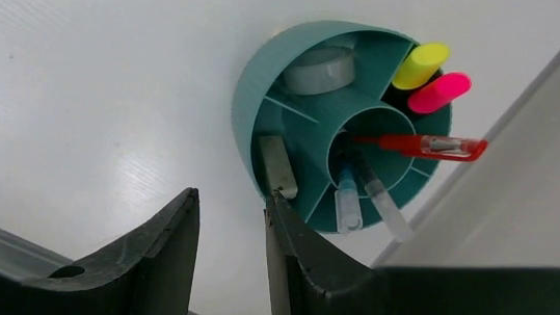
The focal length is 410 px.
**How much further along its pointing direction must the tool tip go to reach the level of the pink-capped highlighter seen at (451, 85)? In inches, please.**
About 4.3 in, forward only.

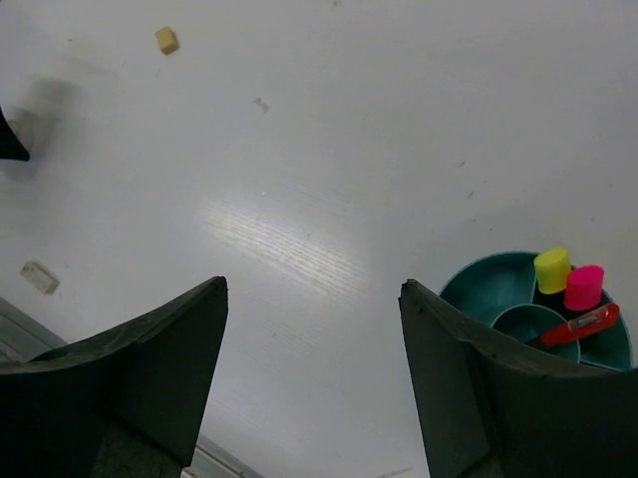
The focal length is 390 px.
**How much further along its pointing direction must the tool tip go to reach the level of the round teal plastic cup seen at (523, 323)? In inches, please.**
About 2.6 in, forward only.

